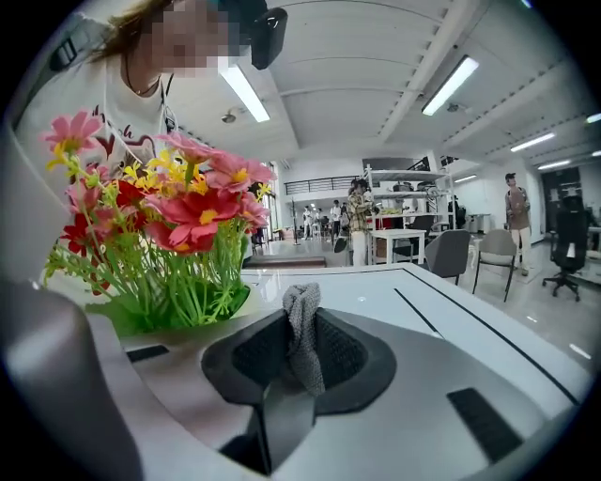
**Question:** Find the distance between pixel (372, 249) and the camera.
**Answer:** 260.4 cm.

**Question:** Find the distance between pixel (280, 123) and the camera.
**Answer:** 227.4 cm.

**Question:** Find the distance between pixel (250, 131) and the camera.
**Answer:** 236.1 cm.

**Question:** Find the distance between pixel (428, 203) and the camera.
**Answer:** 393.0 cm.

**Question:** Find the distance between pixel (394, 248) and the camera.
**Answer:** 223.9 cm.

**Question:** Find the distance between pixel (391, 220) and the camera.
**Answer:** 320.0 cm.

